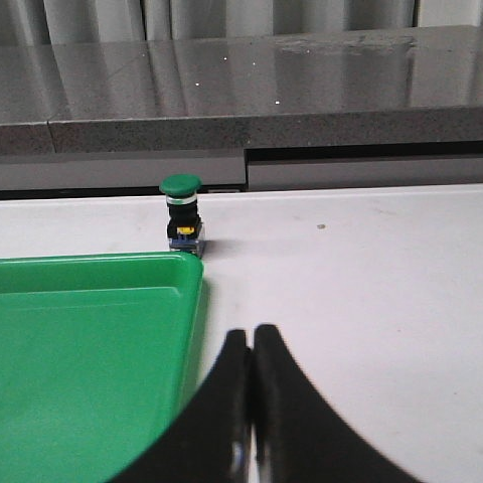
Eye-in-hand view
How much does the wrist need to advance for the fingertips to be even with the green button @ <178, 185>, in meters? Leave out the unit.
0.337

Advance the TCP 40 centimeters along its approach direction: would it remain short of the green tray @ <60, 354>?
Nope

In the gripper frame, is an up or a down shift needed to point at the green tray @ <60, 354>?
down

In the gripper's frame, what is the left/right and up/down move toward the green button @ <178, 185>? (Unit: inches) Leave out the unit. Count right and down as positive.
[-2.7, 1.9]

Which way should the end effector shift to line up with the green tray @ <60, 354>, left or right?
left

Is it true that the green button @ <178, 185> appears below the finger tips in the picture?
Nope

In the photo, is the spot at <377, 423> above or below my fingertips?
Below

